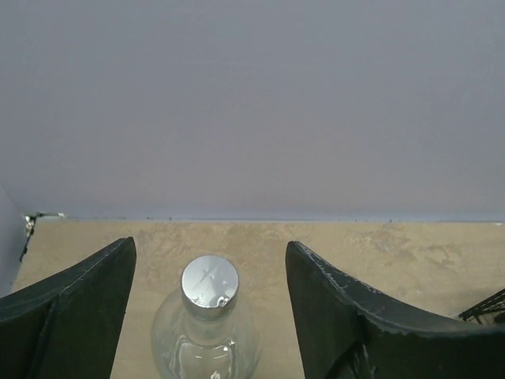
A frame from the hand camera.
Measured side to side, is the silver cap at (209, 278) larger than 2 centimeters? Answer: yes
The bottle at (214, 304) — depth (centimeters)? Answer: 17.9 centimeters
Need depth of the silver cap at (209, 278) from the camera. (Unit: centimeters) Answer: 18.9 centimeters
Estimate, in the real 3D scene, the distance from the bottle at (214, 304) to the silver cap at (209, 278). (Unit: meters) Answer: 0.015 meters
